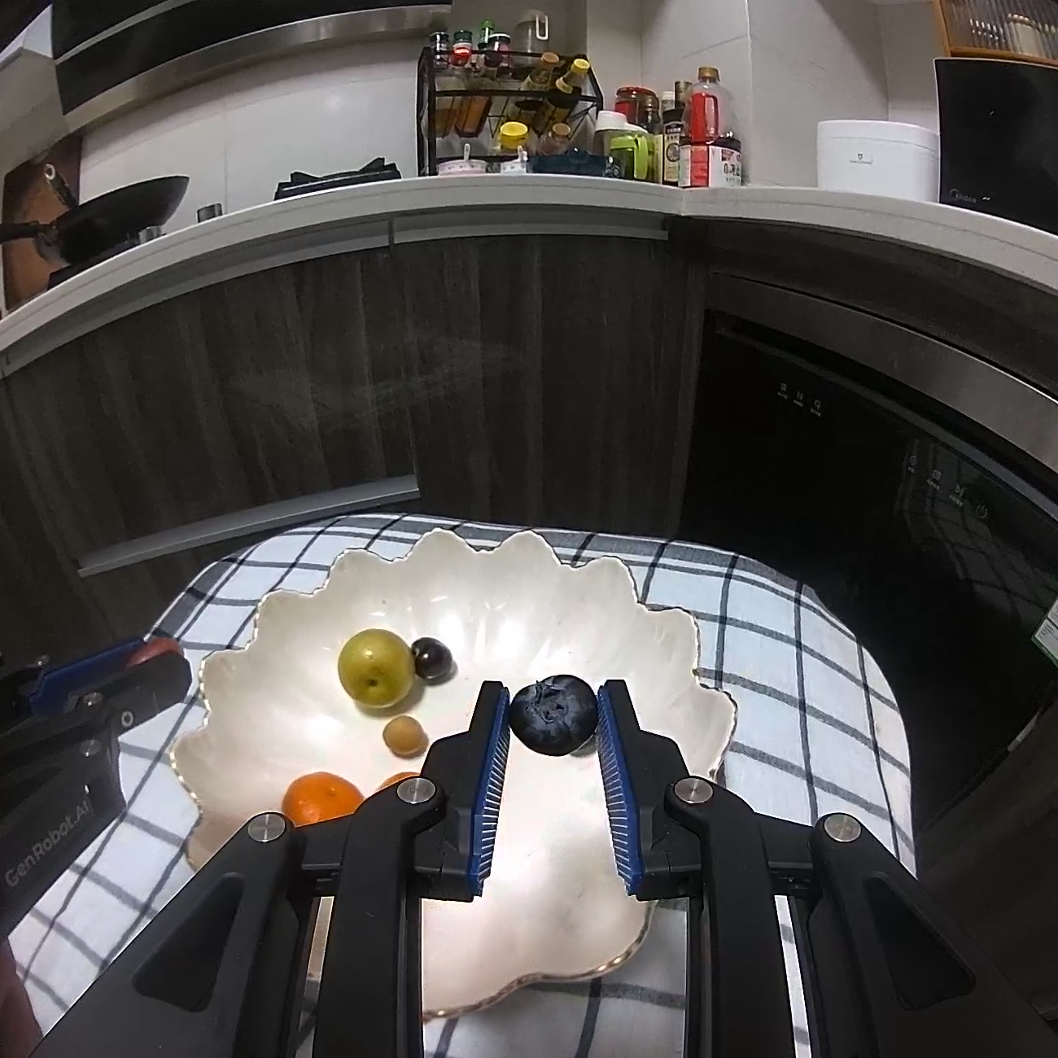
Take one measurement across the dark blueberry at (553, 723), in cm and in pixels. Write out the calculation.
Actual span ≈ 2.0 cm
Opposite edges: (553, 675), (553, 756)
Span in pixels = 756 - 675 = 81 px
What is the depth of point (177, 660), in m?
0.14
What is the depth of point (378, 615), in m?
0.33
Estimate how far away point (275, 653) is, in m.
0.28
